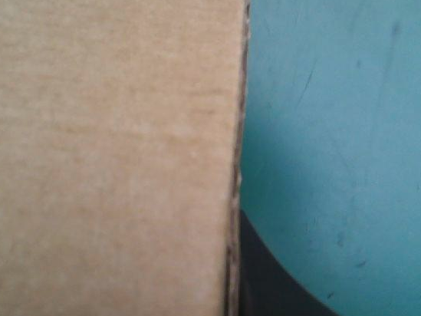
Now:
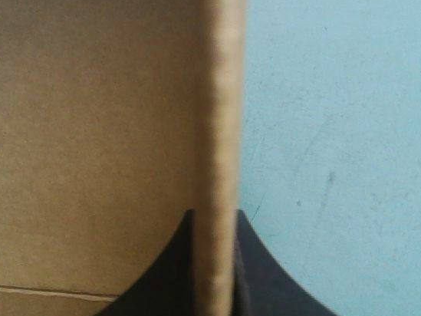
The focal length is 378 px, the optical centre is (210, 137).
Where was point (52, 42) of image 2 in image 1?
out of view
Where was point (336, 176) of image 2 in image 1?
[402, 23]
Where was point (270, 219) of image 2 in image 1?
[326, 88]
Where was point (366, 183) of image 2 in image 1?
out of view
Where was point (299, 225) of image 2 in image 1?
[362, 89]
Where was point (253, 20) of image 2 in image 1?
out of view
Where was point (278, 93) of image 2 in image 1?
out of view
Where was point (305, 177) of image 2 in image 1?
[363, 32]
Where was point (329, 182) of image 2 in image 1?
[394, 32]
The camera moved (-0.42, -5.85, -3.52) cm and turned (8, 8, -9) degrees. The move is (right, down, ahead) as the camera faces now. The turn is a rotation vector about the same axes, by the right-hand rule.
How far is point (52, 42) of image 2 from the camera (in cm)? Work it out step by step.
In image 1: out of view, so can't triangulate
Estimated depth ≈ 16.9 cm
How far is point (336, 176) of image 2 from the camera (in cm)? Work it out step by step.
In image 1: (402, 23)
Lens distortion: small
With the camera's turn undone = (402, 23) rotated by (-8, -8, 9) degrees = (346, 108)
Disparity in y = 108 - 176 = -68 px
Pixels from centre = 108 - 137 = -29 px
Depth = (focal length * move down - pixels from centre * move ahead) / disparity = (378 * (-5.85) - (-29) * (-3.52)) / (-68) = (-2211.3 - 102.08) / (-68) = -2313.38 / (-68) = 34.0 cm
